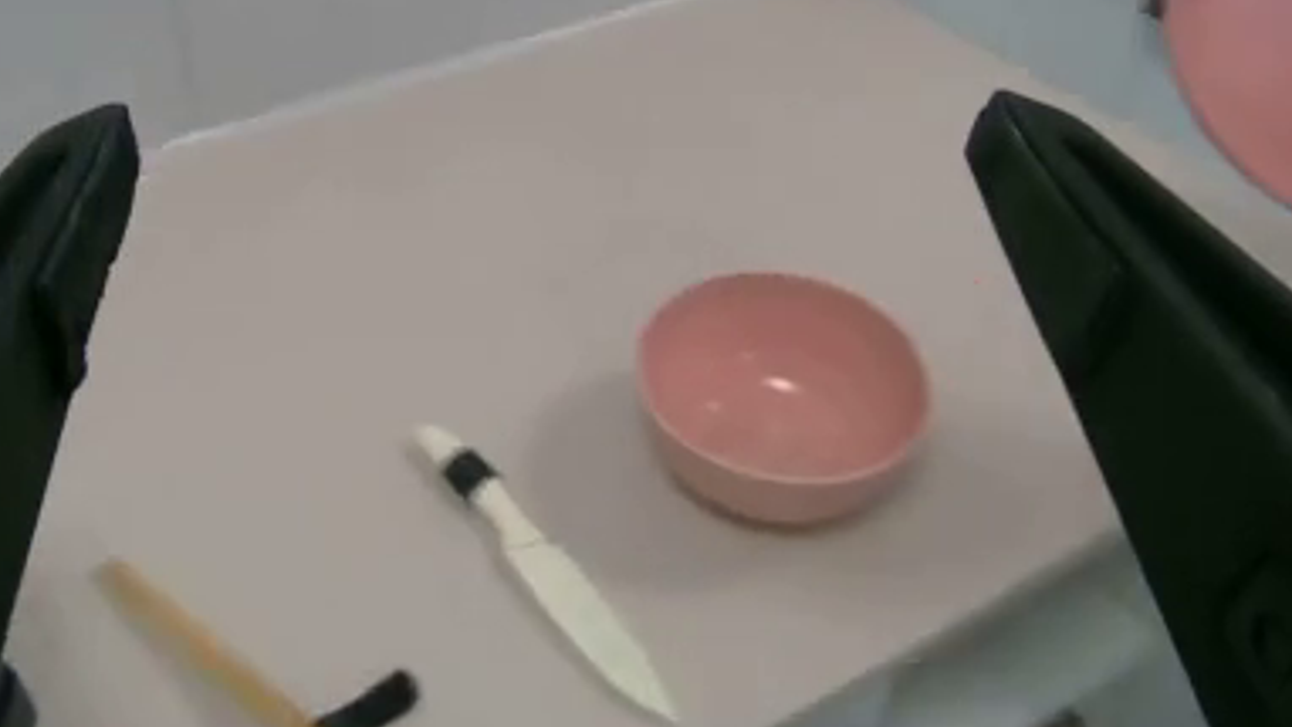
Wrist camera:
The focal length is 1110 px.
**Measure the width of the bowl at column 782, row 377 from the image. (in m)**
0.143 m.

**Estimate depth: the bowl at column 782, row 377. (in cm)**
62.7 cm.

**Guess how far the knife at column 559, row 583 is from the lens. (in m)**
0.542 m.

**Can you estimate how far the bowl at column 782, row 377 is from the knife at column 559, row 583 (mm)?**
179 mm.

